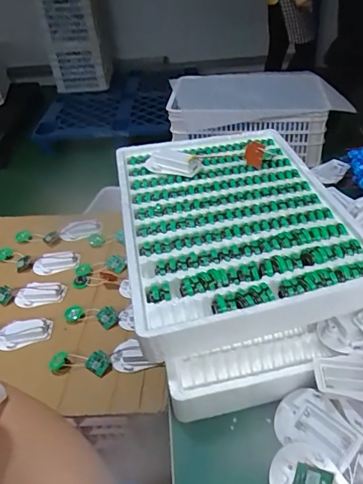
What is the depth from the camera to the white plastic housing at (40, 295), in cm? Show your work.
Edges: (14, 299), (67, 288)
Actual size parallel to the image plane ≈ 9.1 cm
Apparent size = √((67 - 14)² + (299 - 288)²) = 54 px
Focal length ≈ 410 px
Depth = focal length × actual size / apparent size = 410 × 9.1 / 54 = 69.1 cm
